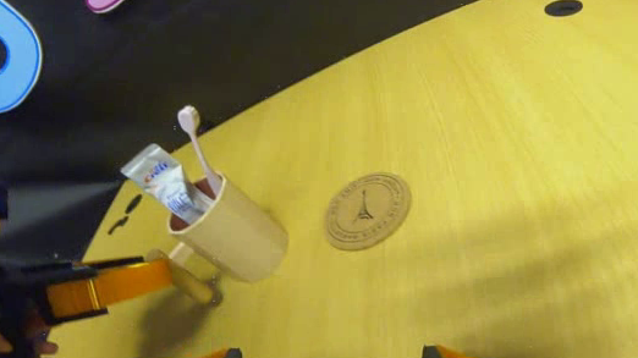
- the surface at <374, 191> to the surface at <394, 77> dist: 22 centimetres
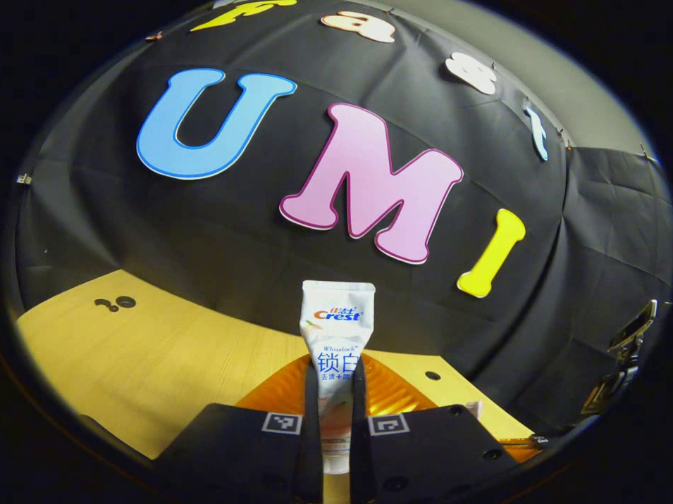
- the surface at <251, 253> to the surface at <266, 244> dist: 4 centimetres
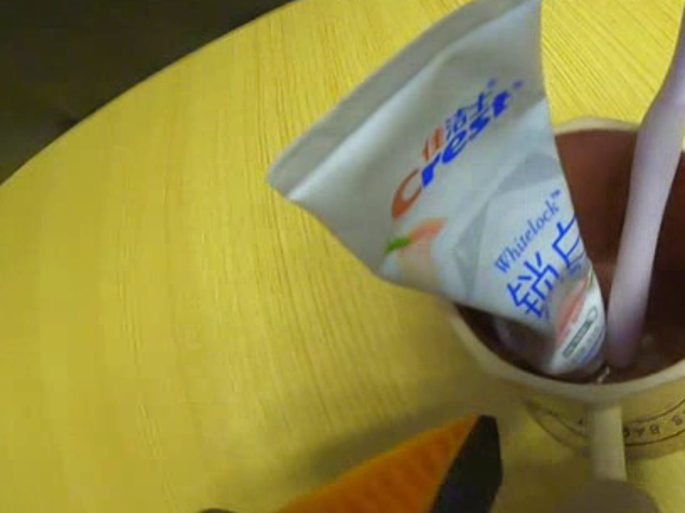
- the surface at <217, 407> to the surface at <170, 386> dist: 4 centimetres
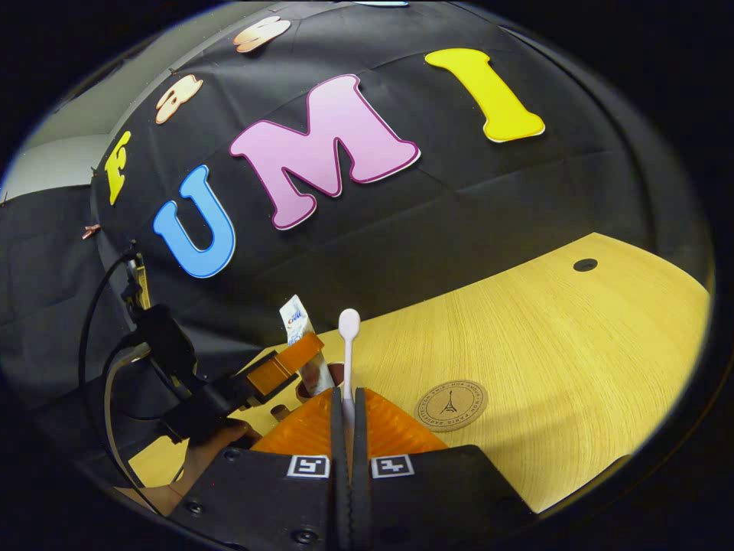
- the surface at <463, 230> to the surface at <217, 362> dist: 92 centimetres
